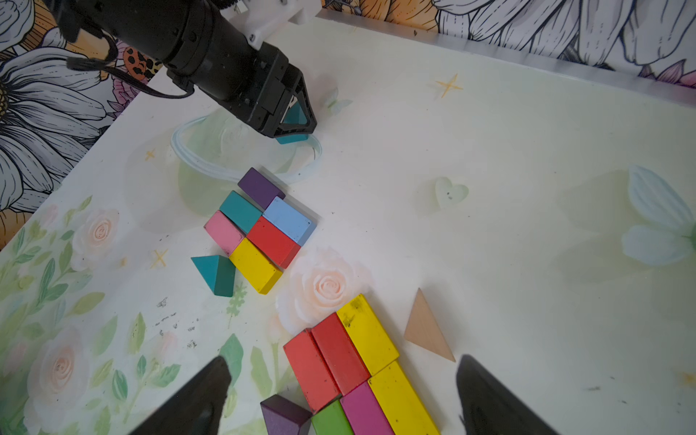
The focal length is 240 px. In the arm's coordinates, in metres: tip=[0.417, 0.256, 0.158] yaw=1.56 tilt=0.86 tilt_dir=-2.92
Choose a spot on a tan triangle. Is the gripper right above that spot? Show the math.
Tan triangle: at (424, 334)
Where the gripper would land: (381, 345)
Offset right in the picture ≈ 0.036 m
Offset up in the picture ≈ 0.009 m
Picture right, in the arm's axes = (cos(yaw), sin(yaw)) = (cos(1.56), sin(1.56)) = (0.011, 1.000)
Picture up, in the arm's axes = (-sin(yaw), cos(yaw)) = (-1.000, 0.011)
Move = offset right × picture right + offset up × picture up = 0.036 × (0.011, 1.000) + 0.009 × (-1.000, 0.011) = (-0.009, 0.036) m
Target = tip + move = (0.417, 0.256) + (-0.009, 0.036) = (0.408, 0.292) m
Distance to move = √((-0.009)² + 0.036²) = 0.037 m
Lined up (within 0.02 m)? 0.037 ≥ 0.02, so no
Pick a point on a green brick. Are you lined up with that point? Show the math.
Green brick: at (237, 209)
Where the gripper would land: (381, 345)
Offset right in the picture ≈ -0.168 m
Offset up in the picture ≈ 0.139 m
Picture right, in the arm's axes = (cos(yaw), sin(yaw)) = (cos(1.56), sin(1.56)) = (0.011, 1.000)
Picture up, in the arm's axes = (-sin(yaw), cos(yaw)) = (-1.000, 0.011)
Move = offset right × picture right + offset up × picture up = -0.168 × (0.011, 1.000) + 0.139 × (-1.000, 0.011) = (-0.141, -0.166) m
Target = tip + move = (0.417, 0.256) + (-0.141, -0.166) = (0.276, 0.090) m
Distance to move = √((-0.141)² + (-0.166)²) = 0.218 m
Lined up (within 0.02 m)? 0.218 ≥ 0.02, so no
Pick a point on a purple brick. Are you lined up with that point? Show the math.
Purple brick: at (257, 186)
Where the gripper would land: (381, 345)
Offset right in the picture ≈ -0.144 m
Offset up in the picture ≈ 0.165 m
Picture right, in the arm's axes = (cos(yaw), sin(yaw)) = (cos(1.56), sin(1.56)) = (0.011, 1.000)
Picture up, in the arm's axes = (-sin(yaw), cos(yaw)) = (-1.000, 0.011)
Move = offset right × picture right + offset up × picture up = -0.144 × (0.011, 1.000) + 0.165 × (-1.000, 0.011) = (-0.167, -0.142) m
Target = tip + move = (0.417, 0.256) + (-0.167, -0.142) = (0.250, 0.114) m
Distance to move = √((-0.167)² + (-0.142)²) = 0.219 m
Lined up (within 0.02 m)? 0.219 ≥ 0.02, so no
